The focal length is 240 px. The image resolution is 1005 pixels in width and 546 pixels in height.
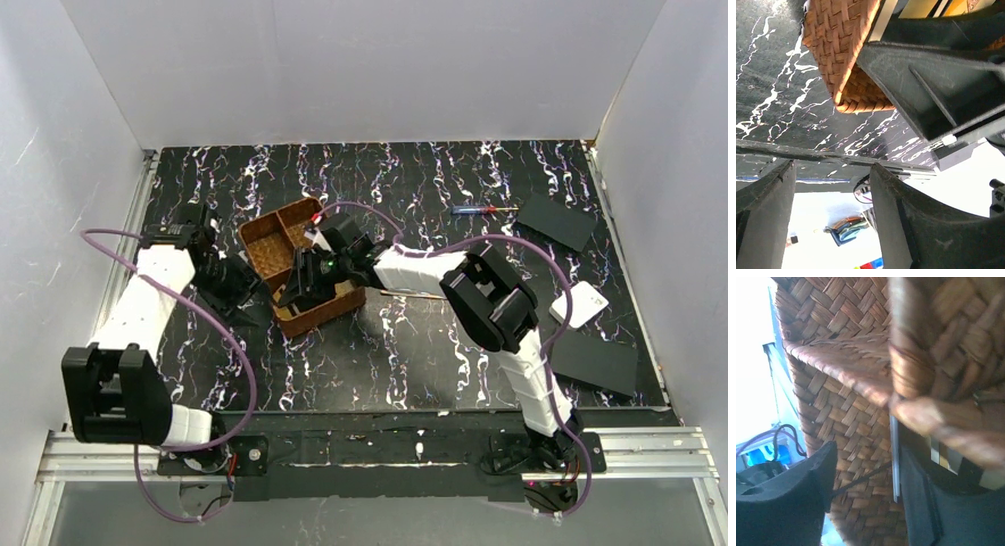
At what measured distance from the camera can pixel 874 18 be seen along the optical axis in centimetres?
14.4

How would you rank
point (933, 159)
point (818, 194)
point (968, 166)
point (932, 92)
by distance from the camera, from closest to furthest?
point (932, 92), point (818, 194), point (933, 159), point (968, 166)

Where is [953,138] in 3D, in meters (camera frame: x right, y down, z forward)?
(0.057, 0.003, 0.180)

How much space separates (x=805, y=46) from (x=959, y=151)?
54.7cm

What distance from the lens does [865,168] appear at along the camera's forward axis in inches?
22.06

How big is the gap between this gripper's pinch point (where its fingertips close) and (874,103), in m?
0.073

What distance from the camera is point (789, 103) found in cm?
26.7

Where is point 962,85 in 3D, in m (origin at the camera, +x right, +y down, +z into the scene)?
(0.057, -0.031, 0.161)

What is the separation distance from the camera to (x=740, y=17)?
165 mm

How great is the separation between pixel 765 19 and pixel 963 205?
84.3cm

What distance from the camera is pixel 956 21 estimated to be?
177 millimetres

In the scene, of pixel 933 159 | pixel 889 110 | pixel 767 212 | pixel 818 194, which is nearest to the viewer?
pixel 767 212

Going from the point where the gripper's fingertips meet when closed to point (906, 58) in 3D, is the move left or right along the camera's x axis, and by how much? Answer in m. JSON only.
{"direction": "right", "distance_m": 0.046}

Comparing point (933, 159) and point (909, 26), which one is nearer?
point (909, 26)

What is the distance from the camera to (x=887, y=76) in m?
0.162

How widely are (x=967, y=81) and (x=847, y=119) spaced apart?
0.209 m

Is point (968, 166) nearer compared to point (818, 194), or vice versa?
point (818, 194)

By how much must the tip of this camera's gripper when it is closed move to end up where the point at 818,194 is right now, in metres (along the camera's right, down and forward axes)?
(-0.104, 0.126, 0.429)

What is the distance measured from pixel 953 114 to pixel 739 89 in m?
0.188

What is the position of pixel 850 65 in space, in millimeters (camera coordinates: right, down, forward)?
(-13, -42, 149)

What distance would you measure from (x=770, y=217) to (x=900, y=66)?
0.387 ft

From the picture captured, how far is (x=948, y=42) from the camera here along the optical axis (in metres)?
0.179

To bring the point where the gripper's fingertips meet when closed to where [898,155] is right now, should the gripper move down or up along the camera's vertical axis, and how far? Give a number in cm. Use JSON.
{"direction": "down", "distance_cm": 3.0}

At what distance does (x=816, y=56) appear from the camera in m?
0.184

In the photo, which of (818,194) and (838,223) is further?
(838,223)

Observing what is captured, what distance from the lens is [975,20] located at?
6.80 inches
